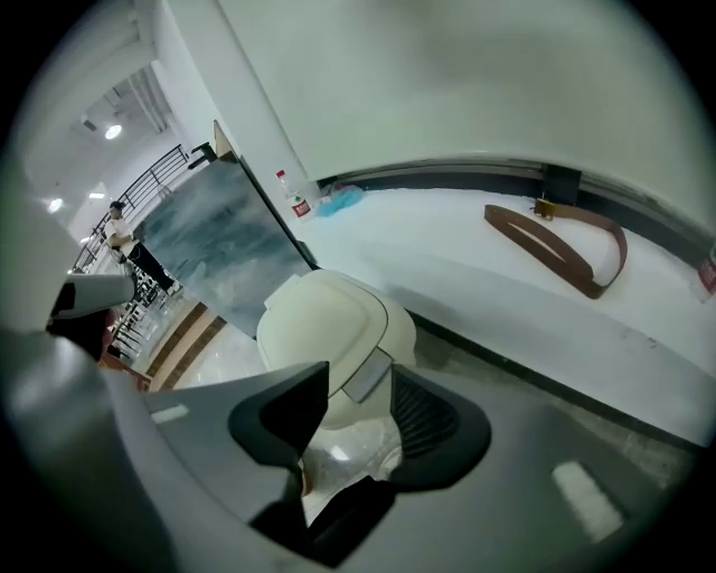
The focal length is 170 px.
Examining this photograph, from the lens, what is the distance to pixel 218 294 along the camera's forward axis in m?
0.619

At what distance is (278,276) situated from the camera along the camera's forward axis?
80.1 cm

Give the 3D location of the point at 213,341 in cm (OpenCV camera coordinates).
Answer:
(-113.4, 47.6, 101.2)

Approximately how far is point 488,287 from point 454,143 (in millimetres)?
304

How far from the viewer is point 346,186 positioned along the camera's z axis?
690mm

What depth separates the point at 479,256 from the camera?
0.248 metres

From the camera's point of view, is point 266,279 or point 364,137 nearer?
point 364,137

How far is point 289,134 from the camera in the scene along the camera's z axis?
1.839ft

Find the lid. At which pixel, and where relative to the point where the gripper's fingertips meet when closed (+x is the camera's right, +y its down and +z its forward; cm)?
[323,319], offset (-4.8, 0.7, 14.3)

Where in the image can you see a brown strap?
(561, 241)

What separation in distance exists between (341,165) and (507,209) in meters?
0.529

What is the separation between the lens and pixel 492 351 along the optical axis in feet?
1.252

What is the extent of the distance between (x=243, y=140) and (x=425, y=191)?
738 millimetres

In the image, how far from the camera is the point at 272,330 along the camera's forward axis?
27.6 cm

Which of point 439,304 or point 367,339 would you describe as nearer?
point 367,339

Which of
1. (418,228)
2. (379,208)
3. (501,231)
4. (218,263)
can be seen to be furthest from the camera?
(218,263)

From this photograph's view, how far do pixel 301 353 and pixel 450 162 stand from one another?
1.893 feet

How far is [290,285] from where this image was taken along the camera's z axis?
358mm

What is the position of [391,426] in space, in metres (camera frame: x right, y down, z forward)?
(0.091, 0.436, 0.403)
